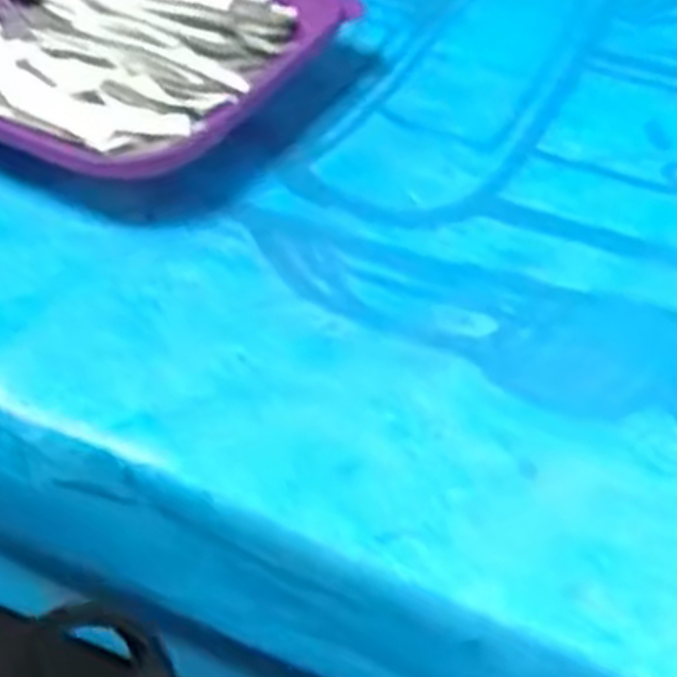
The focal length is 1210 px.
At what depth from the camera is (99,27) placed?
0.63 m

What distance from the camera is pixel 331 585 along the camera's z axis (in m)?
0.43

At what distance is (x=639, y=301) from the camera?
0.52 metres

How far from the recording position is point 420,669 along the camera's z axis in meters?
0.44

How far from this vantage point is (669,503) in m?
0.44

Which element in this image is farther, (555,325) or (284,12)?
(284,12)

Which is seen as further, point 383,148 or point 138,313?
point 383,148

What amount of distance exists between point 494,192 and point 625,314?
98 millimetres

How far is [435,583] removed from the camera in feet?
1.36

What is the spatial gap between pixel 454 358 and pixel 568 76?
23.2cm

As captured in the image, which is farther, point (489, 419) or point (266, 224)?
point (266, 224)

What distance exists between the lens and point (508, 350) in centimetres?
50.3

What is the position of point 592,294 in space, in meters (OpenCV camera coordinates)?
(0.111, -0.019, 0.525)

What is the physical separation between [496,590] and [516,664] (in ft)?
0.09

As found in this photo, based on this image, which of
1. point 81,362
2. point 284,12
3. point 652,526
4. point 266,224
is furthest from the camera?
point 284,12

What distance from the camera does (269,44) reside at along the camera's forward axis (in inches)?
24.28

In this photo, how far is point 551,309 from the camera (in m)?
0.52

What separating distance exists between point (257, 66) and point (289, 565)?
0.27 meters

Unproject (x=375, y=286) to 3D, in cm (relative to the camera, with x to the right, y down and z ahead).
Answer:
(1.6, -2.2, 52.8)

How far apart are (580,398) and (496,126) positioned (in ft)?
0.61

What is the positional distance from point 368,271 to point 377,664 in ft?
0.58

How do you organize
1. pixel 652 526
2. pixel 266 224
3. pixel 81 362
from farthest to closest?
pixel 266 224 > pixel 81 362 > pixel 652 526

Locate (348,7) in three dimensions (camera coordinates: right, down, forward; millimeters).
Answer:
(6, -168, 632)
